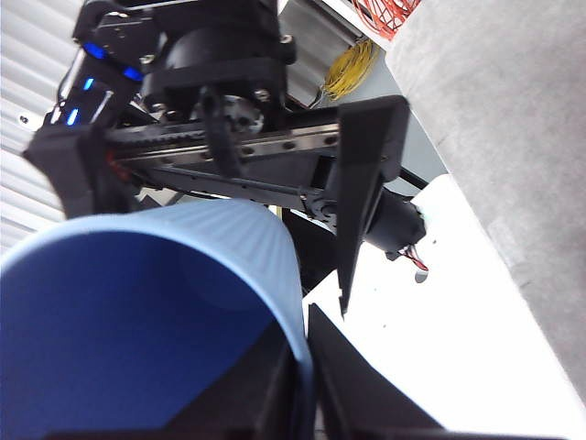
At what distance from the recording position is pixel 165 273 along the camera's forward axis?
0.564 ft

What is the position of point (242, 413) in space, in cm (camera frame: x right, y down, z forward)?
(-1.0, 3.3, 7.1)

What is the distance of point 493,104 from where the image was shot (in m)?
0.449

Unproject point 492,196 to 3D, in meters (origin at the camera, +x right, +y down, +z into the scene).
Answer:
(0.183, -0.021, 0.399)

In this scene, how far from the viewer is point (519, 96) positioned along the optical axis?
1.382ft

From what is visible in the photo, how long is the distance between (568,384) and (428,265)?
0.175 meters

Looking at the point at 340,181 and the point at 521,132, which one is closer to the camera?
the point at 340,181

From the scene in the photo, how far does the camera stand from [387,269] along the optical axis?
19.10 inches

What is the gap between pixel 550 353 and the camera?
0.294 m

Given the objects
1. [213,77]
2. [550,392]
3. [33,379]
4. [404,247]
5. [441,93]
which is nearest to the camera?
[33,379]

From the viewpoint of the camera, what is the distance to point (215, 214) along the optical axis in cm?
11.3

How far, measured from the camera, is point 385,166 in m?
0.195

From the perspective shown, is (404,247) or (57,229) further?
(404,247)

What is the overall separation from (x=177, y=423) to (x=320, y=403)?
3.4 cm

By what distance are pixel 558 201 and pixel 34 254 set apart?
363mm

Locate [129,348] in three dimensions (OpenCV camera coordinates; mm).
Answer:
(-60, 45, 146)

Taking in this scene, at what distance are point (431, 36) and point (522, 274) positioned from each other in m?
0.426

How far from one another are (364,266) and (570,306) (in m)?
0.257

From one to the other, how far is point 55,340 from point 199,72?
12.1 centimetres

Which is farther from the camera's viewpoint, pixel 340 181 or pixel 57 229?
pixel 340 181

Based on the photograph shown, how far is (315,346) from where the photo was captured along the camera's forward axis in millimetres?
98

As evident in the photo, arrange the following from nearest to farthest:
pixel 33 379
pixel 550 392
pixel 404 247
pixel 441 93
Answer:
pixel 33 379 → pixel 550 392 → pixel 404 247 → pixel 441 93

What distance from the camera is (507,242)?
1.188 ft
